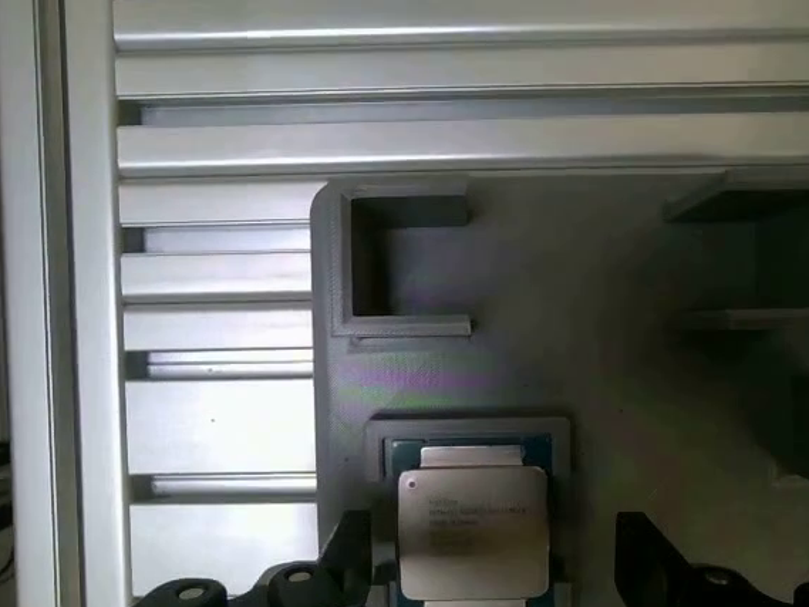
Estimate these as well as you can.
Input: How wide does the hand have to open to take the small square silver-topped cpu?
Output: 4.1 cm
Input: How far is the small square silver-topped cpu from me, looking through this camera?
Output: 15.4 cm
